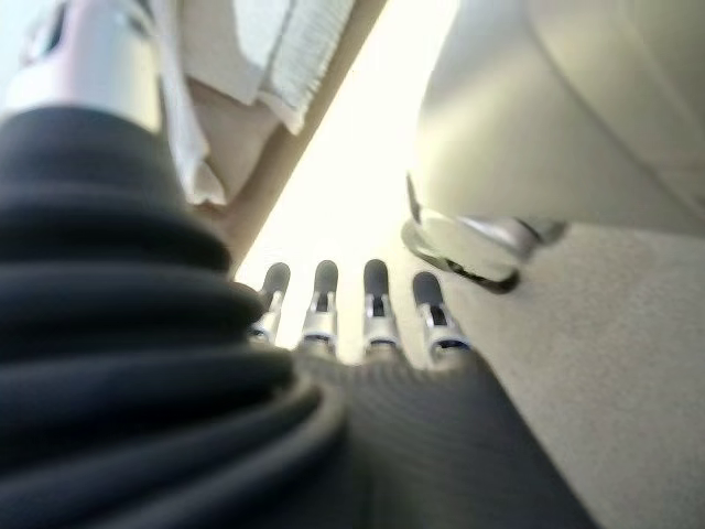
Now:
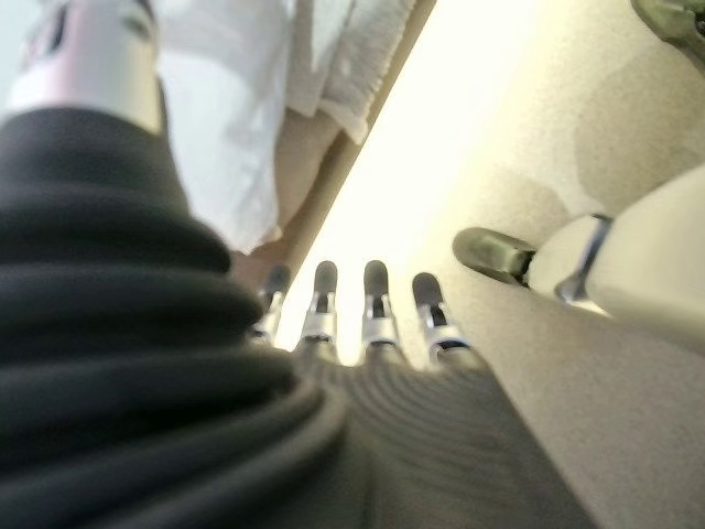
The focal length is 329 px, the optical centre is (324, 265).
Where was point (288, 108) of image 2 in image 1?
[225, 95]
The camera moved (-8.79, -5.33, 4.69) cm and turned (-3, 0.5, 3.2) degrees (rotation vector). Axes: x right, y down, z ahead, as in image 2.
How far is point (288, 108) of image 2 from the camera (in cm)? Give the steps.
In image 1: (225, 95)
Lens distortion: small
With the camera's turn undone = (225, 95) rotated by (3, -0.5, -3.2) degrees = (209, 78)
Shift in x = 209 - 288 = -79 px
Pixels from centre = 209 - 324 = -115 px
Depth = (focal length × move right - pixels from centre × move ahead) / shift = (329 × (-8.79) - (-115) × 4.69) / (-79) = (-2891.91 - (-539.35)) / (-79) = -2352.56 / (-79) = 29.8 cm
